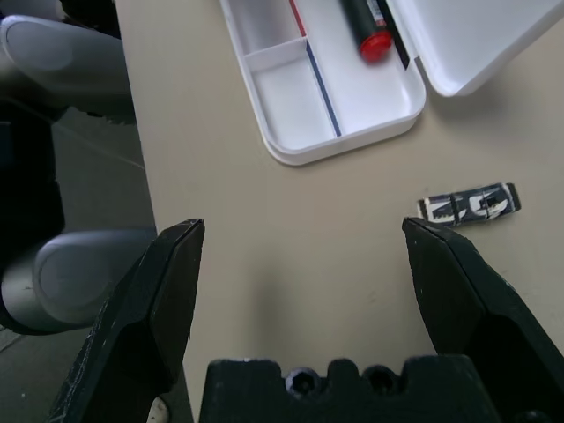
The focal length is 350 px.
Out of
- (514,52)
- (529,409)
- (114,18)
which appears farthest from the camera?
(114,18)

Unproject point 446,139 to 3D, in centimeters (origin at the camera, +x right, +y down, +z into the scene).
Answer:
(9.2, -3.9, 18.7)

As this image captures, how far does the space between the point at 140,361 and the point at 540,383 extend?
0.083 meters

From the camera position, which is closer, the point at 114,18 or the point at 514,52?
the point at 514,52

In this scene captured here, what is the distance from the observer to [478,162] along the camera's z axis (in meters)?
0.183

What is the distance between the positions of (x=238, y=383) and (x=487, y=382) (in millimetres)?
60

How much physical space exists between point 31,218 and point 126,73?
20.2 cm

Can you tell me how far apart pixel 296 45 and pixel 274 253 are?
0.116 m

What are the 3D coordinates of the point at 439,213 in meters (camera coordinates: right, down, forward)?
(0.078, 0.001, 0.166)

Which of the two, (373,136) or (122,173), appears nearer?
(373,136)

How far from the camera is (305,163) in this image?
0.622 feet

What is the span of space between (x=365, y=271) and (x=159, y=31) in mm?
187

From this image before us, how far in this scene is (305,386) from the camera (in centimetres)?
6.3

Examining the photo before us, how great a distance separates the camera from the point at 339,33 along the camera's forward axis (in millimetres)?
200

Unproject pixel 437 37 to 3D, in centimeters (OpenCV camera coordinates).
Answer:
(7.9, -8.5, 16.9)

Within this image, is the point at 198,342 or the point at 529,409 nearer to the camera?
the point at 529,409

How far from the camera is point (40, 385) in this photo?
0.884 m

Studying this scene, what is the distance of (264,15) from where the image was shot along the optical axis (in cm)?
20.5

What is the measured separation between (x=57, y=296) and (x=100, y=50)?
0.275m

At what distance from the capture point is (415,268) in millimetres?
112

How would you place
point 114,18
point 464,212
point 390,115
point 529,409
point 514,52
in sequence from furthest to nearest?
point 114,18 > point 390,115 > point 464,212 > point 514,52 > point 529,409

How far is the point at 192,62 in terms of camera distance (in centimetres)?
20.6

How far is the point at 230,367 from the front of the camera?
6.3cm
